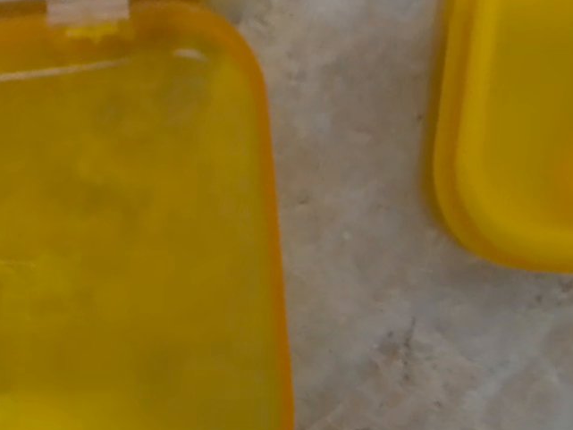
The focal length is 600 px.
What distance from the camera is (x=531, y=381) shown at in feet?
0.37

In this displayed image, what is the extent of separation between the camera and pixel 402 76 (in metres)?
0.11

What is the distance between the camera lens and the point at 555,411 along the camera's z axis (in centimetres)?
11.3

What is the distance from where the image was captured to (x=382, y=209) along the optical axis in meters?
0.11

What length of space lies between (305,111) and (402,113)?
0.056ft

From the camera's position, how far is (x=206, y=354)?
10.6 centimetres

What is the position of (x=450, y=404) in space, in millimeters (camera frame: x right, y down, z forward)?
(31, 34, 112)

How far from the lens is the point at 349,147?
11.1 cm

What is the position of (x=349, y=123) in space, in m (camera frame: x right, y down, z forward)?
(0.010, -0.014, 0.111)

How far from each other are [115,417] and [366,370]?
0.05 metres

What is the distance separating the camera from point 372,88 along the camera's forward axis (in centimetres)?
11.1

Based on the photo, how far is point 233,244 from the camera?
106 millimetres

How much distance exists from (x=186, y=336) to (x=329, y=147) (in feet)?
0.13

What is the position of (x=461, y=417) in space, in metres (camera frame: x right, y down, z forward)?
(0.033, 0.037, 0.112)

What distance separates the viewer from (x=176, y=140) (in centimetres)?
10.5
